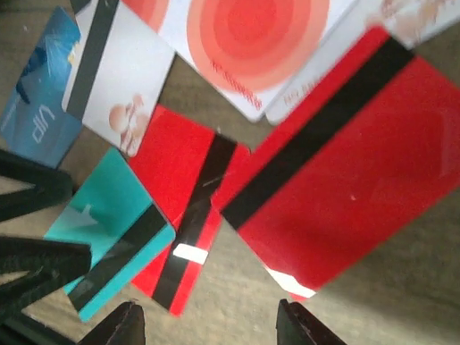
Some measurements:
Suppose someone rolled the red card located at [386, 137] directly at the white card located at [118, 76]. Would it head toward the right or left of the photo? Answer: left
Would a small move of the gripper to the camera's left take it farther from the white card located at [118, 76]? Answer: no
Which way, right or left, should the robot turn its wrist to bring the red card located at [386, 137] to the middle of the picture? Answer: right
